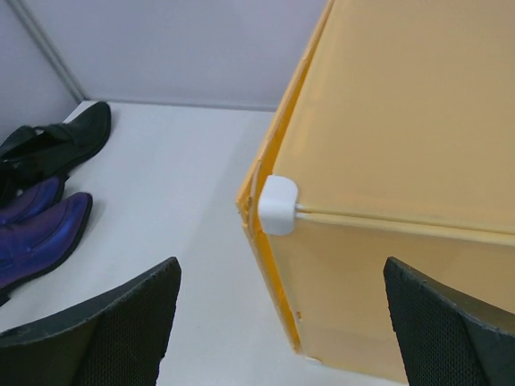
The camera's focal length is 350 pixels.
**Question:** As a shutter curtain closes across the frame starting from the right, which is hidden last, the purple shoe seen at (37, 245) or the white corner connector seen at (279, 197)?
**Answer:** the purple shoe

**Question:** Going by the picture, should the purple shoe be shifted right or left to make it less off-centre?
**Answer:** right

**Question:** If you ran a tape measure from the lens to each object, which of the purple shoe or the white corner connector would give the smaller reading?
**Answer:** the white corner connector

**Question:** To make the purple shoe as far from the camera as the white corner connector, which way would the purple shoe need to move, away from the camera or toward the camera?
**Answer:** toward the camera

